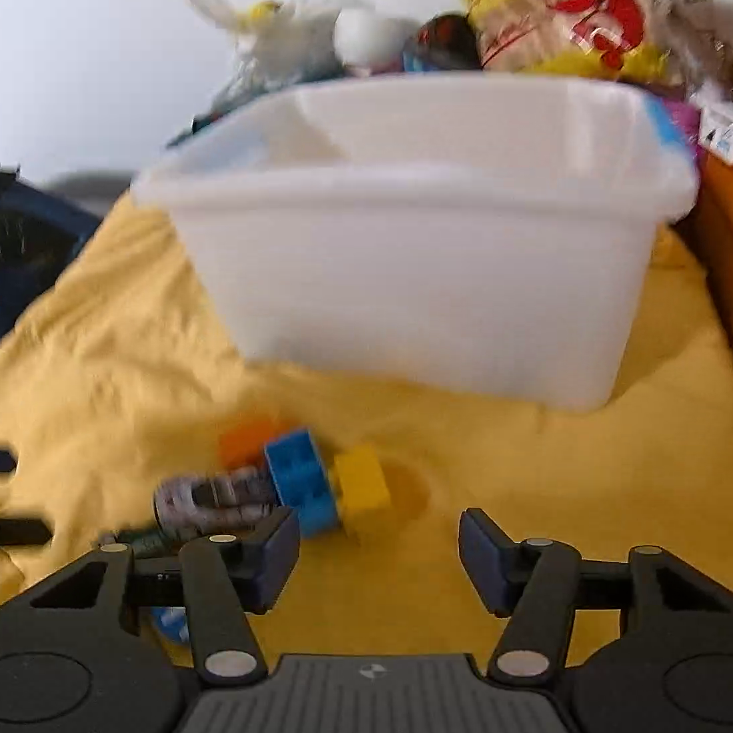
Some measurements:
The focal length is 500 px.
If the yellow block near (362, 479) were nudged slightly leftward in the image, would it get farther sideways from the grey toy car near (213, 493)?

no

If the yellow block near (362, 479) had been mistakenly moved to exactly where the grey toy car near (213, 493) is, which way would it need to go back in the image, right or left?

right

